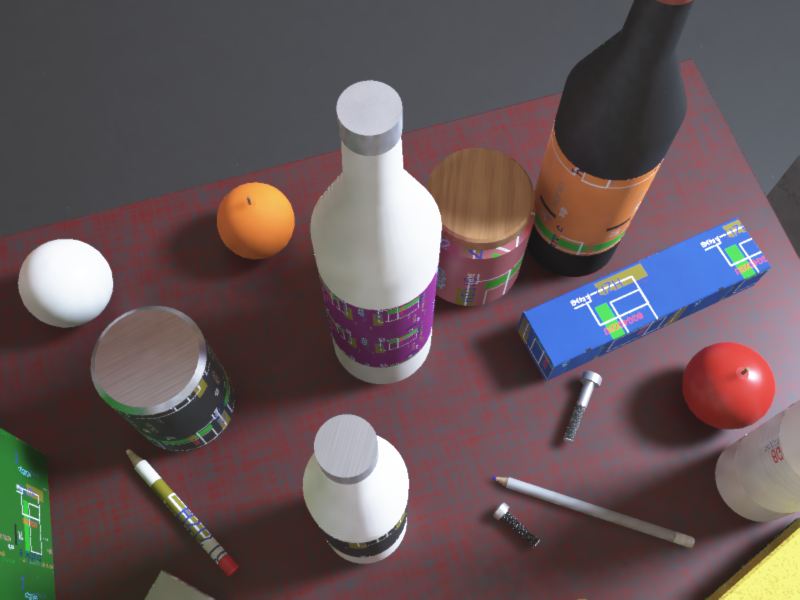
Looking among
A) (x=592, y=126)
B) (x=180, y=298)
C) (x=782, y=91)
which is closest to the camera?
(x=592, y=126)

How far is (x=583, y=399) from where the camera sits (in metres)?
0.637

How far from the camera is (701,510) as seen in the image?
2.023ft

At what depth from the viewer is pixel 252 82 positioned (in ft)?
6.092

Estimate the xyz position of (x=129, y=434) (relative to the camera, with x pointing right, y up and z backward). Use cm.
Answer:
(-20.1, -10.0, -63.8)

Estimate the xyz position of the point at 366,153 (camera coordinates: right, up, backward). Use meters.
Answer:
(-0.016, 0.068, -0.399)

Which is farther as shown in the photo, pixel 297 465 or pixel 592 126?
pixel 297 465

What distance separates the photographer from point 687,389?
2.026ft

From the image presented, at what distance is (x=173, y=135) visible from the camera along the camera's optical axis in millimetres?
1804

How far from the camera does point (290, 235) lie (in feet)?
2.210

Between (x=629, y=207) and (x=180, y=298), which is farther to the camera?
(x=180, y=298)

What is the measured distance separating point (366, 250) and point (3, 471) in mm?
286

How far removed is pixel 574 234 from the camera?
0.624 metres

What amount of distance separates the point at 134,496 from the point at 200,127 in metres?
1.315

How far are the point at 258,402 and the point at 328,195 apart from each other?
0.761 ft

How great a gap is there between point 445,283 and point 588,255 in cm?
11.1

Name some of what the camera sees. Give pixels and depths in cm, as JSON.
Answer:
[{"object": "pen", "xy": [183, 514], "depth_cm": 60.6}, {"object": "bolt", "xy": [582, 403], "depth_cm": 63.6}]

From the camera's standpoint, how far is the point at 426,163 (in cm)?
72.9
